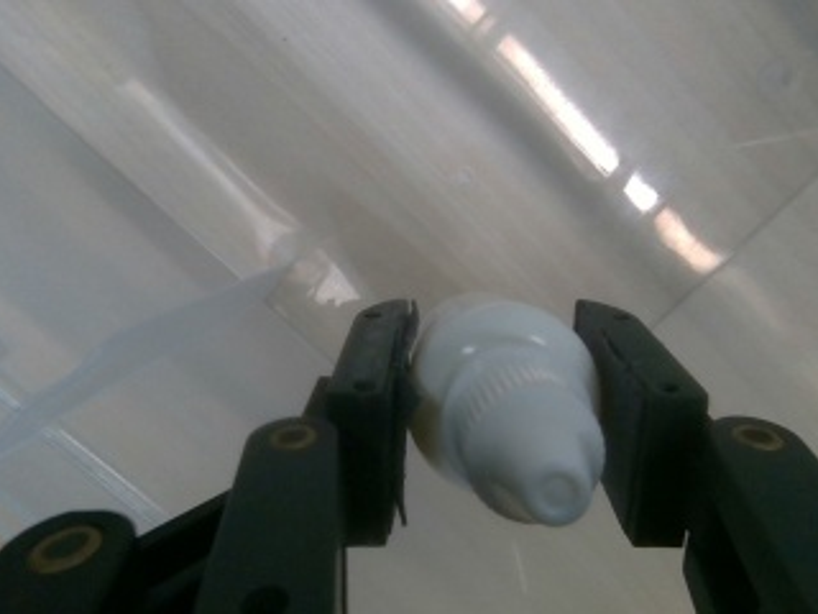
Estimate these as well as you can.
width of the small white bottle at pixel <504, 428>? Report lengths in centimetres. 2.7 cm
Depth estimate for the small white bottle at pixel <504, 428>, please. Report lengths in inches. 2.8 in
